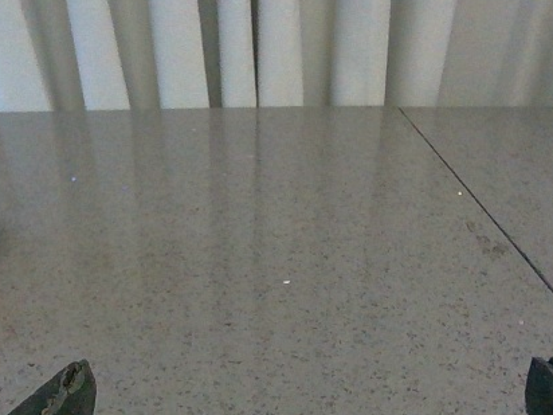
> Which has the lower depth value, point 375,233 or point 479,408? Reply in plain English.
Closer: point 479,408
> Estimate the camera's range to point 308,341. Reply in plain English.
Point 308,341 sits about 30.0 cm away.
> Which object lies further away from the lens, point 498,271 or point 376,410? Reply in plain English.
My answer is point 498,271.
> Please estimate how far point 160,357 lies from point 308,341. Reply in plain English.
~8.3 cm
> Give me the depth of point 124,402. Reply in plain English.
I'd say 25.5 cm.
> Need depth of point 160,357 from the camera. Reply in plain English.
Approximately 28.5 cm.
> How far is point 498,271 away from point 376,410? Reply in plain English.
Roughly 16.6 cm.
